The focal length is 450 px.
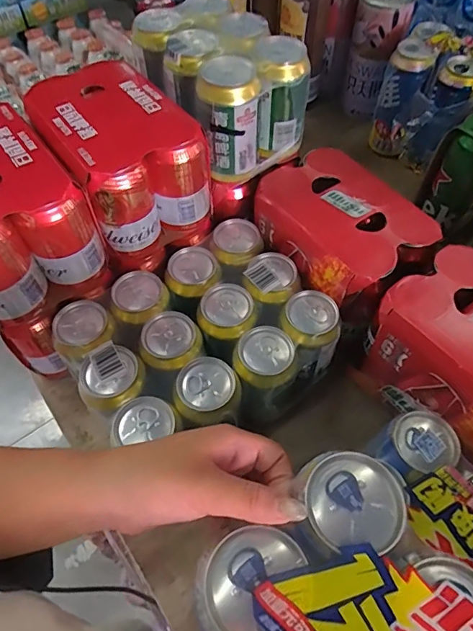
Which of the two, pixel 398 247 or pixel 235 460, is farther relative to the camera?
pixel 398 247

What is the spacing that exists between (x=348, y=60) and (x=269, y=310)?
0.562 m

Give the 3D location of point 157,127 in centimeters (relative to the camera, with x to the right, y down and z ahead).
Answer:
(-7.9, -18.7, 43.9)

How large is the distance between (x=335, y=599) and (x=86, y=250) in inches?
13.78

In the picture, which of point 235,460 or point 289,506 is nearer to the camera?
point 289,506

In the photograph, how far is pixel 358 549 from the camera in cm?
23.2

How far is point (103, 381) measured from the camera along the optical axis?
41.6 centimetres

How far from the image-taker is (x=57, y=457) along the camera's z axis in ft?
0.862

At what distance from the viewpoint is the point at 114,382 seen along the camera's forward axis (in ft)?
1.365

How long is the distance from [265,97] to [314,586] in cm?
41.9

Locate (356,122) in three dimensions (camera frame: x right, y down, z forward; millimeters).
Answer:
(224, -362, 825)

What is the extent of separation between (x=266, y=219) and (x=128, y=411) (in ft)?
0.847

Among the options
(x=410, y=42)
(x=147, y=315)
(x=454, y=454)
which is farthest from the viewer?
(x=410, y=42)

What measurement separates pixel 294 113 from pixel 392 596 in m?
0.439

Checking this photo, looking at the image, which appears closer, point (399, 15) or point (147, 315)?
point (147, 315)

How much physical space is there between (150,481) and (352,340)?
0.330 metres

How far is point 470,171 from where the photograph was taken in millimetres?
573

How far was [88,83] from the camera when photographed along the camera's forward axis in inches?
18.87

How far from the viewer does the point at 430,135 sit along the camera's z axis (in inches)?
26.47

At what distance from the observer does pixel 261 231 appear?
1.717 feet

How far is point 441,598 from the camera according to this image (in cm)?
22.0

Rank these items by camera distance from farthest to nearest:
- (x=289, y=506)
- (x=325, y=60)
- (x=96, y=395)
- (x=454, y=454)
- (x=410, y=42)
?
(x=325, y=60) → (x=410, y=42) → (x=96, y=395) → (x=454, y=454) → (x=289, y=506)

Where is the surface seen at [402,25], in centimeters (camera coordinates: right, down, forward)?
(25.9, -45.2, 68.4)
